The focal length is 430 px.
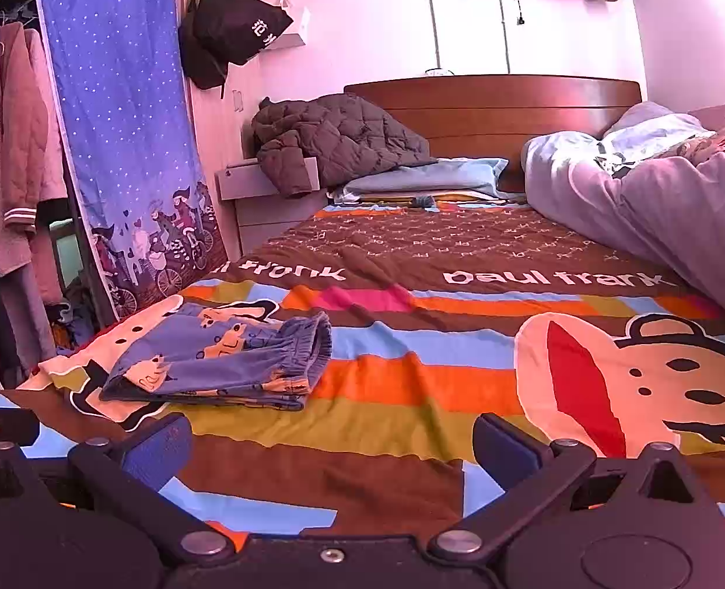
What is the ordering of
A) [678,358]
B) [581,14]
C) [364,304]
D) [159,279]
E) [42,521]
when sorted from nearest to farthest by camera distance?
[42,521] → [678,358] → [364,304] → [159,279] → [581,14]

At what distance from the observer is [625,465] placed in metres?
0.078

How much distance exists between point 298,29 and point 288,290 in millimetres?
1786

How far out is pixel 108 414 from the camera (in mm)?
343

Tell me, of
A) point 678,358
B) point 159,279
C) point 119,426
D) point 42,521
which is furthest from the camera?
point 159,279

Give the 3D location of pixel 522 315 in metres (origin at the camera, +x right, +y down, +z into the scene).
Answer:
(0.216, 0.027, 0.561)

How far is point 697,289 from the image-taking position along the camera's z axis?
22.57 inches

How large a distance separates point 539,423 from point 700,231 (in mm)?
429

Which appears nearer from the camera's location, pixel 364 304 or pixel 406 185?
pixel 364 304

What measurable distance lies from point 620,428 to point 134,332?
56.2cm

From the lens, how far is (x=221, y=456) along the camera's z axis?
0.298 metres

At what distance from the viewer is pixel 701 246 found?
1.616 feet

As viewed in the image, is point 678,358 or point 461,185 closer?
point 678,358

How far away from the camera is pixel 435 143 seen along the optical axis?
6.336 feet

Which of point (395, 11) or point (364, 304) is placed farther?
point (395, 11)

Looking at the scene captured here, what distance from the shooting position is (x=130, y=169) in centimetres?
109.7

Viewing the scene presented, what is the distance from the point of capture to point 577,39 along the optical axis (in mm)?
1712

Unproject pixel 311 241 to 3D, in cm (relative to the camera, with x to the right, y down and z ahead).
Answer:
(-12.6, -13.1, 106.9)

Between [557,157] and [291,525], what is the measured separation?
1.426 metres

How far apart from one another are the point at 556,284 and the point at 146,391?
609 millimetres

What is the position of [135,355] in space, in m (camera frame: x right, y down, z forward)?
(-0.240, 0.063, 0.413)

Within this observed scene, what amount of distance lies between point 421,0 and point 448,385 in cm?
212.3

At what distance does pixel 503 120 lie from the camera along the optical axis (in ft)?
6.055
